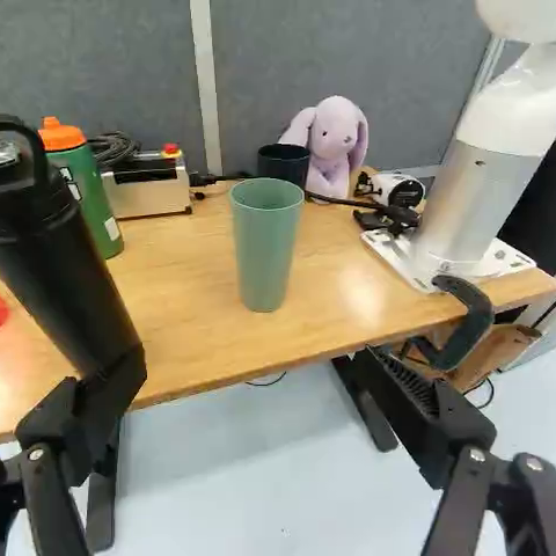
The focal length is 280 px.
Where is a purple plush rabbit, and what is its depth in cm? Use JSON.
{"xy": [337, 138], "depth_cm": 57.6}
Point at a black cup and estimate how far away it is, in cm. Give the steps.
Position in the image: (284, 165)
Endpoints: (257, 160), (307, 169)
Apparent size = √((307 − 257)² + (169 − 160)²) = 51 px
Actual size ≈ 7.9 cm
Distance = focal length × actual size ÷ apparent size = 280 × 7.9 ÷ 51 = 43.4 cm
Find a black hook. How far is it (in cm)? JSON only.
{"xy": [465, 323], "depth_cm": 40.5}
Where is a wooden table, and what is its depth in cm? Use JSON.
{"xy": [180, 335], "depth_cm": 37.2}
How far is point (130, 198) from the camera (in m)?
0.568
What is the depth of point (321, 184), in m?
0.660
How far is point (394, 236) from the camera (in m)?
0.532
